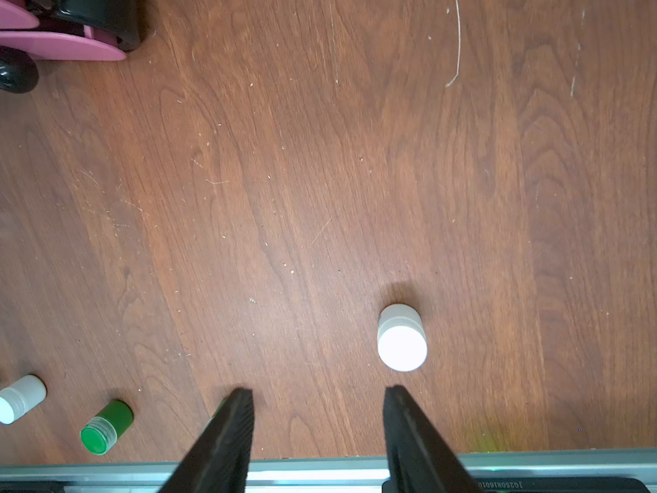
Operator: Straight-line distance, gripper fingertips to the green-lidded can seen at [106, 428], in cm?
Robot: Measured at the fingertips, my distance to the green-lidded can seen at [106, 428] is 32.1 centimeters.
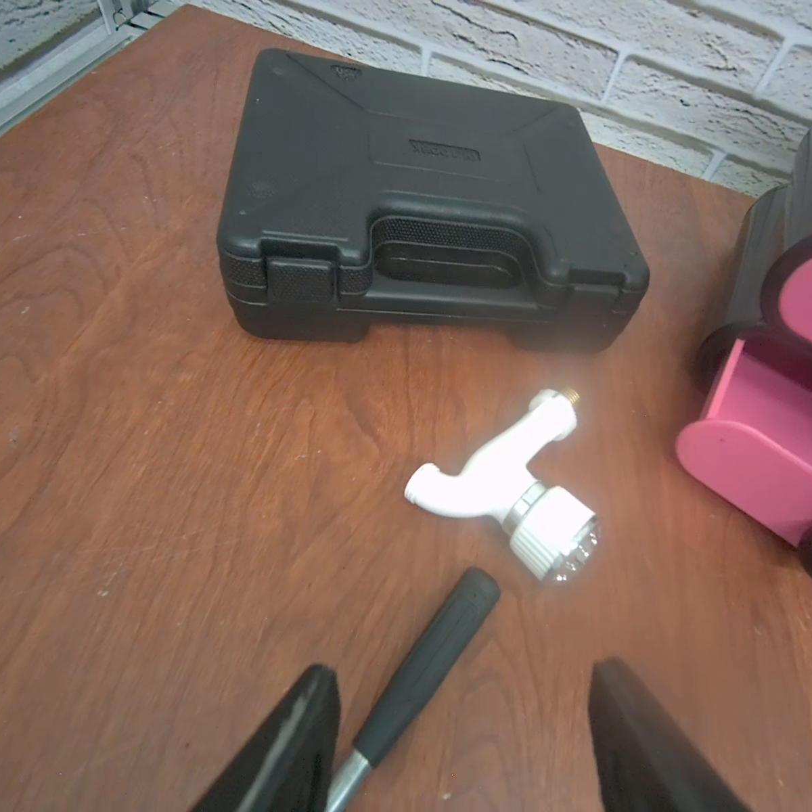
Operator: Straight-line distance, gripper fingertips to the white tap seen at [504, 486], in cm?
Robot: Measured at the fingertips, my distance to the white tap seen at [504, 486] is 12.1 centimeters.
